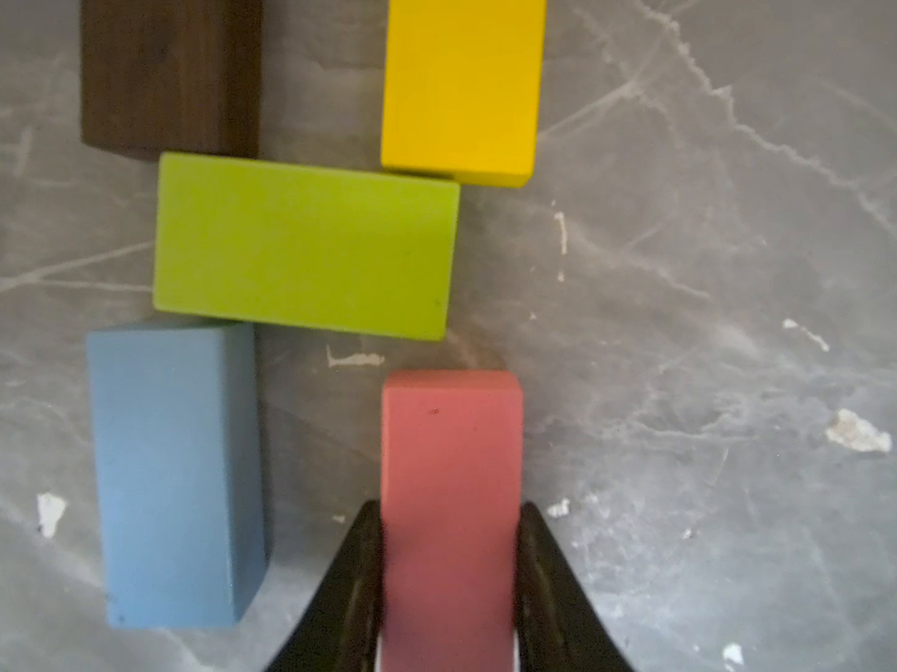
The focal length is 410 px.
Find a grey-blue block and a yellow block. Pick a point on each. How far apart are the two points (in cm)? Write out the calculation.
Grey-blue block: pixel (178, 471), depth ≈ 8.6 cm
Yellow block: pixel (464, 53), depth ≈ 7.8 cm
Offset in the image plane ≈ 9.7 cm
Depth offset = 8.6 − 7.8 = 0.8 cm
Total distance = √(offset in the image plane² + depth offset²) = √(9.7² + 0.8²) = 9.7 cm
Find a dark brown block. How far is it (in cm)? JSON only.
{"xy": [172, 44], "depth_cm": 8.0}
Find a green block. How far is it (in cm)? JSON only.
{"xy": [304, 243], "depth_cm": 8.2}
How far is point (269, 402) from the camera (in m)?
0.10
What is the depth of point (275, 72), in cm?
9.3
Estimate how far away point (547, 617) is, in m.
0.07
